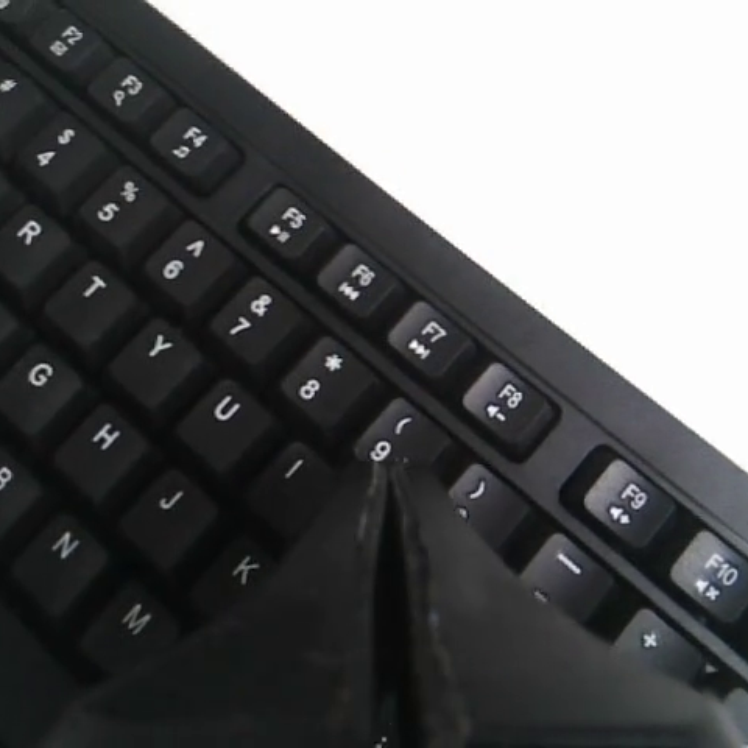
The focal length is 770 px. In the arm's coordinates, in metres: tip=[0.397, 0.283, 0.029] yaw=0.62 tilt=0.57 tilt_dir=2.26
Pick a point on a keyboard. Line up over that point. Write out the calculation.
Keyboard: pixel (158, 312)
Spot straight below the gripper: (388, 549)
Offset right in the image ≈ -0.047 m
Offset up in the image ≈ 0.046 m
Image right, in the arm's axes = (cos(yaw), sin(yaw)) = (cos(0.62), sin(0.62)) = (0.814, 0.581)
Image up, in the arm's axes = (-sin(yaw), cos(yaw)) = (-0.581, 0.814)
Move = offset right * image right + offset up * image up = -0.047 * (0.814, 0.581) + 0.046 * (-0.581, 0.814) = (-0.065, 0.010) m
New position = tip + move = (0.397, 0.283) + (-0.065, 0.010) = (0.332, 0.293) m
Distance to move = sqrt((-0.065)^2 + 0.010^2) = 0.066 m
Lined up already (within 0.02 m)? 0.066 >= 0.02, so no
